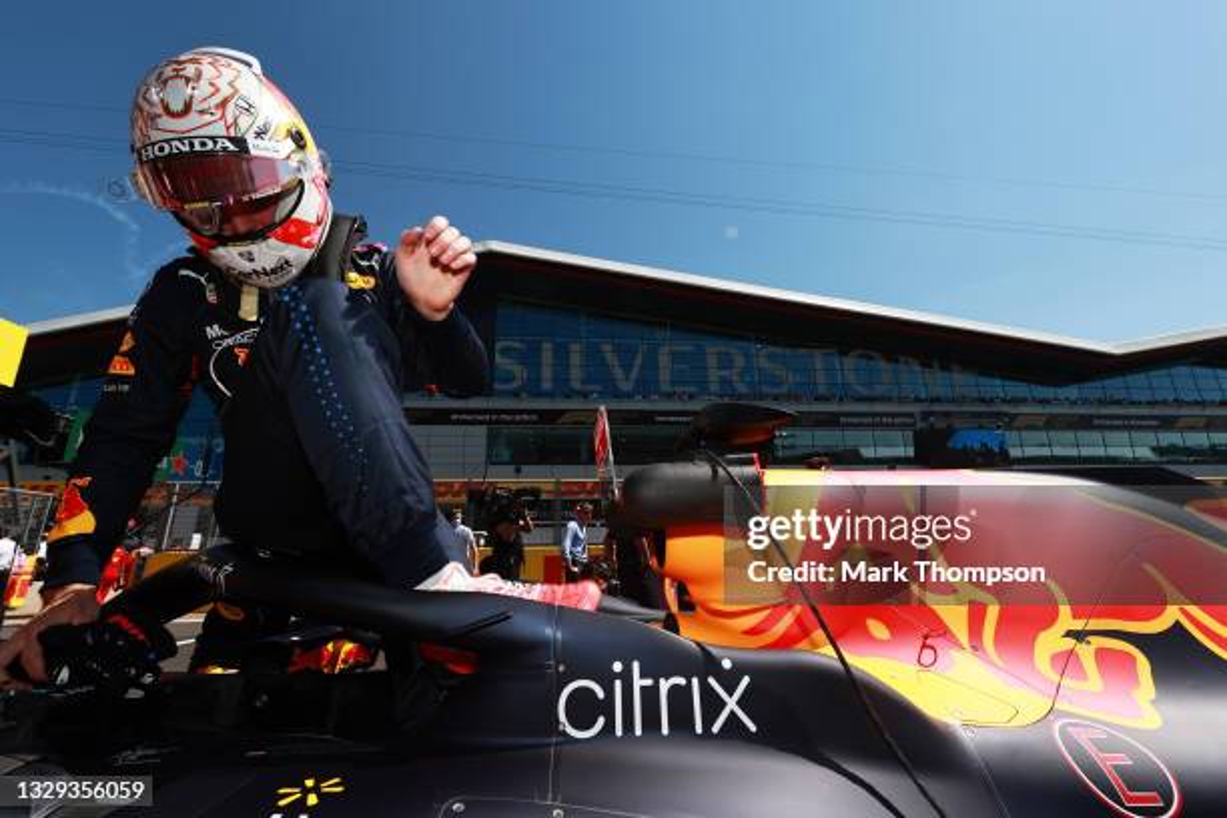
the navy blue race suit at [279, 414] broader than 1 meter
No
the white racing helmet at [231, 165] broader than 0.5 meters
No
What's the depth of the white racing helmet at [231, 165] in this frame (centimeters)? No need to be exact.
95 centimeters
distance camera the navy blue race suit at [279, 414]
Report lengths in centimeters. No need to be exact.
87 centimeters
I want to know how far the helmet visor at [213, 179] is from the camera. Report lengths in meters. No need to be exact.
0.95 meters
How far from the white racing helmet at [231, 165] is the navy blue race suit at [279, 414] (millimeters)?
348 millimeters
